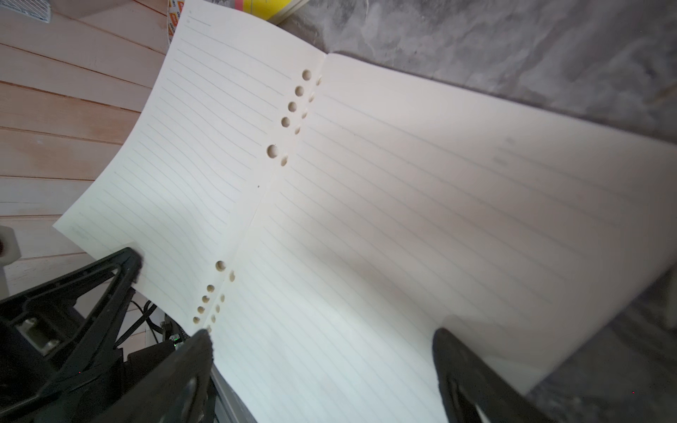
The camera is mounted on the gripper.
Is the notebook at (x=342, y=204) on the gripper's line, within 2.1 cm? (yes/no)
No
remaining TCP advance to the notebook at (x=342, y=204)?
0.050 m
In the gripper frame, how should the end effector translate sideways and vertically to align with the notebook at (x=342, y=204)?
Right by 0.008 m, up by 0.034 m
